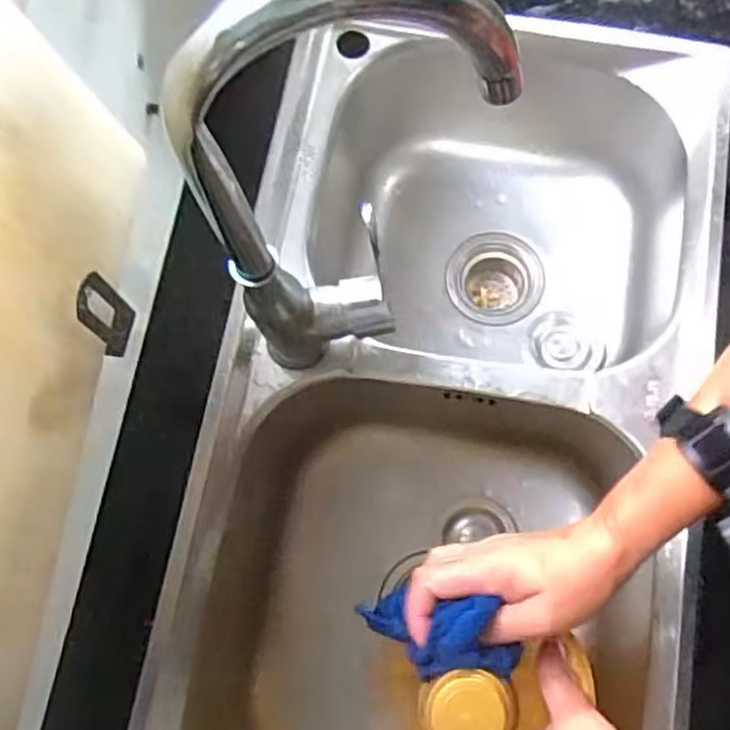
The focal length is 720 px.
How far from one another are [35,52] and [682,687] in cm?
57.1

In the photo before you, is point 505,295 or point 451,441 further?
point 505,295

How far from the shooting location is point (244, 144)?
63.0 centimetres

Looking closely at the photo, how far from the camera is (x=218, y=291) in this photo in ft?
2.091

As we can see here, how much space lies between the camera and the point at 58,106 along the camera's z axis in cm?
43.3

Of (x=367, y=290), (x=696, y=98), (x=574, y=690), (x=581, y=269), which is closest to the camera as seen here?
(x=574, y=690)

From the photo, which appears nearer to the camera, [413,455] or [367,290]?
[367,290]

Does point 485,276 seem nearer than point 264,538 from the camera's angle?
No

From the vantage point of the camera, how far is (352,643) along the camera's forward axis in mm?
724

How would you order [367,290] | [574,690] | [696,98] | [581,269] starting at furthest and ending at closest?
[581,269] > [696,98] > [367,290] > [574,690]

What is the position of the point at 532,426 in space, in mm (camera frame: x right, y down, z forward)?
(165, 59, 680)

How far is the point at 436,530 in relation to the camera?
2.435ft

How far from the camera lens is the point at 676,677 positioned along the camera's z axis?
49.7cm

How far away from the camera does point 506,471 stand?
0.735 m

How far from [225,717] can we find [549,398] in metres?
0.402

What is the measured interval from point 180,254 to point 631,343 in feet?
1.523

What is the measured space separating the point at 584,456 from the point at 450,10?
1.527 ft

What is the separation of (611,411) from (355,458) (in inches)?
10.39

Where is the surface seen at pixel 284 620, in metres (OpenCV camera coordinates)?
(-0.073, 0.246, 0.704)

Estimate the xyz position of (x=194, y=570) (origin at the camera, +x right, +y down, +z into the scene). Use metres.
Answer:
(-0.135, 0.169, 0.614)

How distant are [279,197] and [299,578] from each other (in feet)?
1.184

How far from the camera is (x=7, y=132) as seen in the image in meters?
0.393

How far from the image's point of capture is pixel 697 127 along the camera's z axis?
659mm
